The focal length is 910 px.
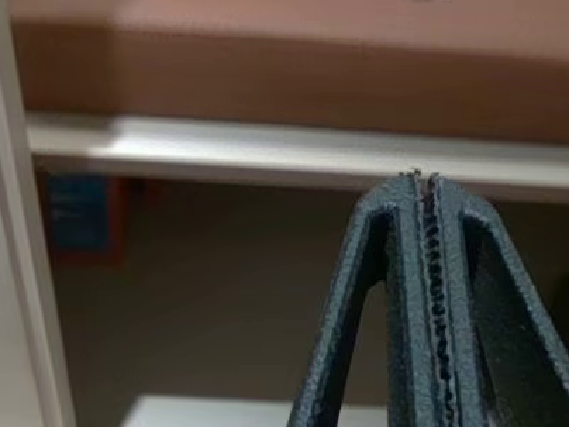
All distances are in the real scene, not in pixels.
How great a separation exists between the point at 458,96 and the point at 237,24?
0.191 metres

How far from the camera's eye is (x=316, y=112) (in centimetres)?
77.7

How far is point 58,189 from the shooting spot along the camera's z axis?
1.098 m

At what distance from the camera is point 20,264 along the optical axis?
0.707 metres

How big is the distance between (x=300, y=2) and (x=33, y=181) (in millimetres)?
267

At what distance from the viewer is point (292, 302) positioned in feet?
3.695

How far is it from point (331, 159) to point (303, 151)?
2.5 centimetres

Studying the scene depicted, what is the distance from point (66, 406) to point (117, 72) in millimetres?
309

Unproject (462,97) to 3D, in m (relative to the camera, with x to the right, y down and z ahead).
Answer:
(0.150, -0.096, 0.760)

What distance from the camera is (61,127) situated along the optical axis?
30.68 inches

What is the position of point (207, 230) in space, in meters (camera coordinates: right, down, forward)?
(-0.099, 0.023, 1.217)

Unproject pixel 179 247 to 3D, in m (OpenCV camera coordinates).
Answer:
(-0.134, 0.045, 1.193)

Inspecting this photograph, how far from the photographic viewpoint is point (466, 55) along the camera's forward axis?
2.433 feet

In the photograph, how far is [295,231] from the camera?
1.220 meters

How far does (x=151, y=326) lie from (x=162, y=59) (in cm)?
42.8

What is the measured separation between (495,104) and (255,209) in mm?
541

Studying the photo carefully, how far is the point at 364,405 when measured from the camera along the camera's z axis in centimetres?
102.3

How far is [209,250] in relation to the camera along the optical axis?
1190mm
